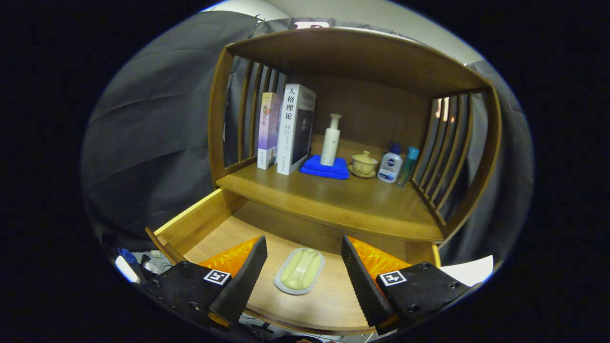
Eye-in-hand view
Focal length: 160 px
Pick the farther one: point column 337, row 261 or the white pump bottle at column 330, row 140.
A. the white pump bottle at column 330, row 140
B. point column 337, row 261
A.
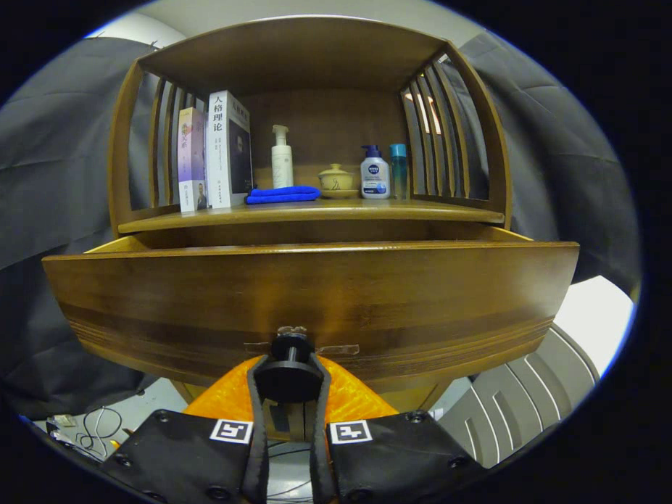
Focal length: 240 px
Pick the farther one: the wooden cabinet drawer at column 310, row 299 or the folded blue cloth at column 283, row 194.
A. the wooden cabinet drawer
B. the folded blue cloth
B.
